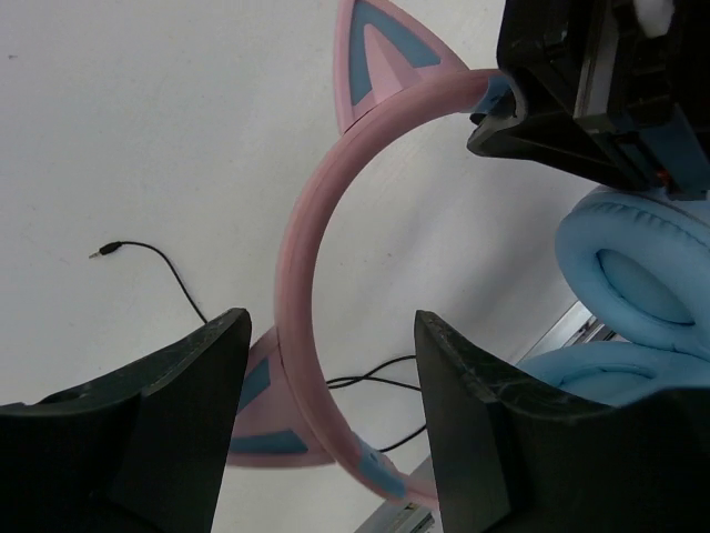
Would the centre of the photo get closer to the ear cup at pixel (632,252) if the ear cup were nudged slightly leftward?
Yes
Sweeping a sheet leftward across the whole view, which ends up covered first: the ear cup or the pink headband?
The ear cup
